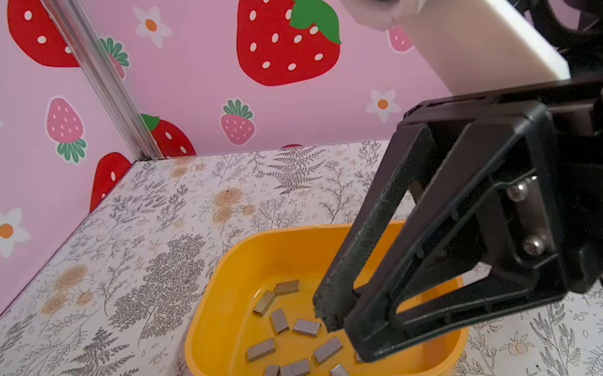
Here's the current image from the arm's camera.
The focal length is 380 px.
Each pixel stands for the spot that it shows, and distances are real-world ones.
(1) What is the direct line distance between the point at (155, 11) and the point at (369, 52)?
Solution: My estimate is 347 mm.
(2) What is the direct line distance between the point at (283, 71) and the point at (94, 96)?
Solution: My estimate is 338 mm.
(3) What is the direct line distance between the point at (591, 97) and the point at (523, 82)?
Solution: My estimate is 29 mm.
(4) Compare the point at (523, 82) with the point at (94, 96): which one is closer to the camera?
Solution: The point at (523, 82) is nearer the lens.
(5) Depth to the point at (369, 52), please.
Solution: About 622 mm.
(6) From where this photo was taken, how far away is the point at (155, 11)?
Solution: 675 mm.
